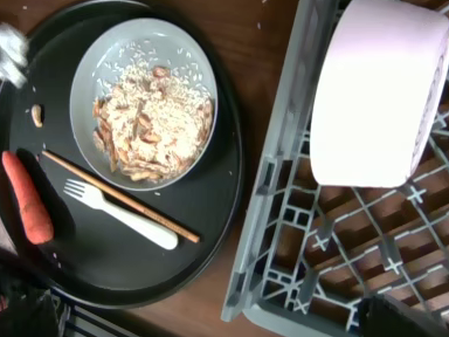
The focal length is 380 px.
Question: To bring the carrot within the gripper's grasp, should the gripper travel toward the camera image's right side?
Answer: no

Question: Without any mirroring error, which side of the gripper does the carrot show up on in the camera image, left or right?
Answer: left

